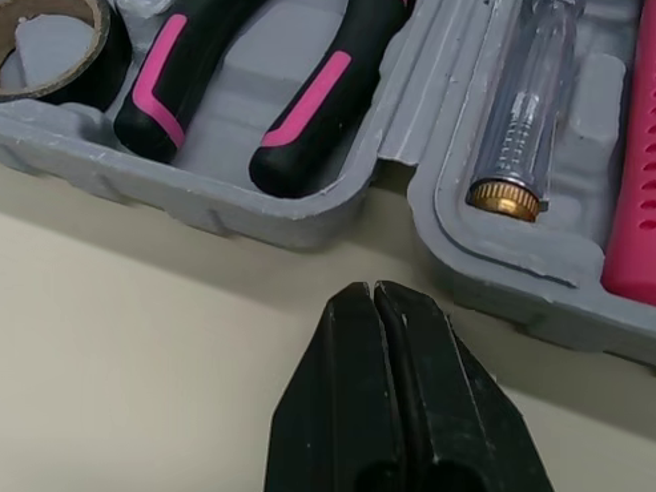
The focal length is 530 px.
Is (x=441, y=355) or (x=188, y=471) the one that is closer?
(x=441, y=355)

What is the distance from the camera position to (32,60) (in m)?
0.127

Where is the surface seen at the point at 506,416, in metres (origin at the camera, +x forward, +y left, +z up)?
(0.064, -0.022, -0.021)

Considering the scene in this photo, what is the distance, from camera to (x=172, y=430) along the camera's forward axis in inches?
3.81

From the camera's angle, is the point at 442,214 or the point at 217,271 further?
the point at 217,271

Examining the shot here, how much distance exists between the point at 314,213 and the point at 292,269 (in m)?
0.020

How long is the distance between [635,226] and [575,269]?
0.018m

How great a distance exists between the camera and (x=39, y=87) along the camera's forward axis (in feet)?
0.378

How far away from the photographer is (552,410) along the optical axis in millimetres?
92

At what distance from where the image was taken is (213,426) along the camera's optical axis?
3.79 inches

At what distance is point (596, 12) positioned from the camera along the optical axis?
124 millimetres

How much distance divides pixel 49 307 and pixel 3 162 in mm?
38

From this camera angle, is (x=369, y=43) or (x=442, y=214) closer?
(x=442, y=214)

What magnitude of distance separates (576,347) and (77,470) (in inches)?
3.71

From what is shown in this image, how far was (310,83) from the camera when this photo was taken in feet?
0.344

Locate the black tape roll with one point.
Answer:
[32, 39]

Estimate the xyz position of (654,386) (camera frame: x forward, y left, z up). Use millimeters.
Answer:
(93, -59, -25)

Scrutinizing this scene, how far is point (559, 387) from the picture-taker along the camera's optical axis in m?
0.094

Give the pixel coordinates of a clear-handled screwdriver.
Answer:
(524, 99)
